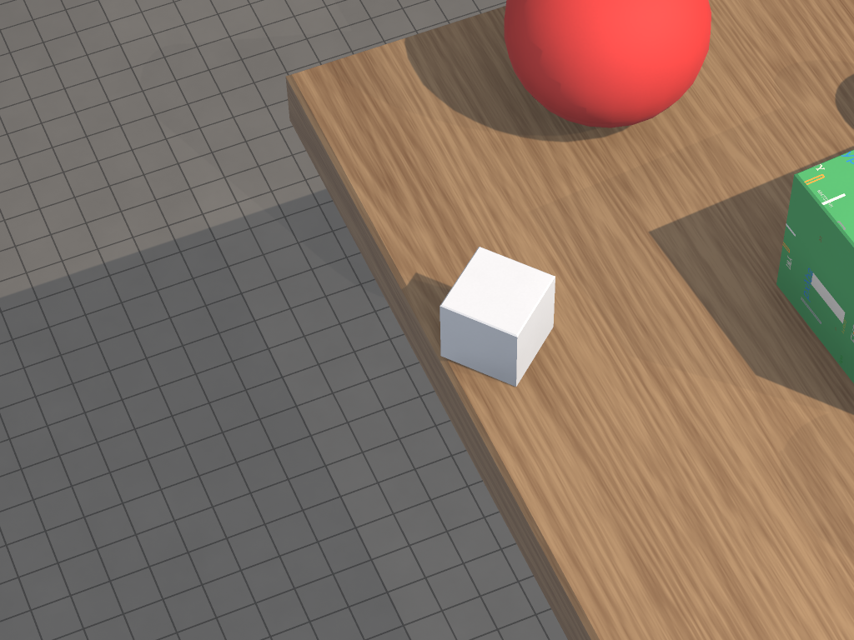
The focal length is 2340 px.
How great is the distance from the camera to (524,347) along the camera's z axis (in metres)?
0.826

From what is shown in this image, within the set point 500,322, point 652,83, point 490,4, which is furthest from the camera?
point 490,4

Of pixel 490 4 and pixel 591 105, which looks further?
pixel 490 4

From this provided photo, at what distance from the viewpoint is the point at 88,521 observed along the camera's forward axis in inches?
73.68

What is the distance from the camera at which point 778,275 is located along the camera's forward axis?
85.6 cm

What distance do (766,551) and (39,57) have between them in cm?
150.9

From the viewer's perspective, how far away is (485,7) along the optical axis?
2216 mm

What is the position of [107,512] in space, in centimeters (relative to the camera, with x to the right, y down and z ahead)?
(-25.7, 15.5, 187.6)

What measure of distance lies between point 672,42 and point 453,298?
132 mm

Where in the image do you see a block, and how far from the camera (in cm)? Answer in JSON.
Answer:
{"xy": [497, 316], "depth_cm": 81.7}

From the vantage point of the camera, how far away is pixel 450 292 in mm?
824

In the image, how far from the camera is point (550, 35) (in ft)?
2.832

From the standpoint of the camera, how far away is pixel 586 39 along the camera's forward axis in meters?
0.857

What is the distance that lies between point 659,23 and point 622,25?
0.014 m

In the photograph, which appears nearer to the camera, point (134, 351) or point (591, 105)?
point (591, 105)

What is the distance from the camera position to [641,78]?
0.864m

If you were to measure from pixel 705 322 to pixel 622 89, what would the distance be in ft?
0.302

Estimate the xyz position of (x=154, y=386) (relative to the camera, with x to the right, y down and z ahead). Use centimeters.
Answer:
(-22.7, 5.5, 195.2)
